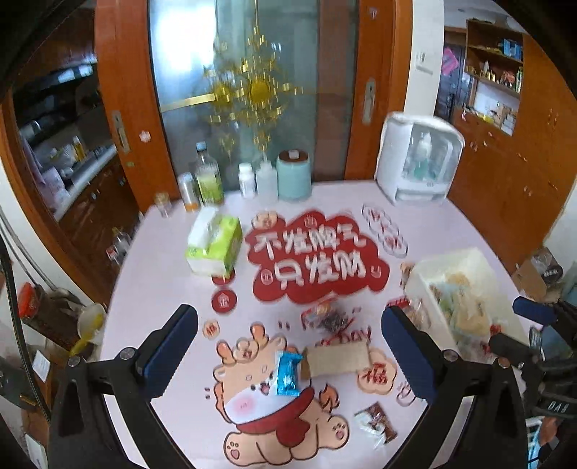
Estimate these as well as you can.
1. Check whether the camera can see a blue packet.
Yes
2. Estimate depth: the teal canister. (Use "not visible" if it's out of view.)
Around 607 mm
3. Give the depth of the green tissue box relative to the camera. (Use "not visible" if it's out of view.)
Around 447 mm
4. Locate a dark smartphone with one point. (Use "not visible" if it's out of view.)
not visible
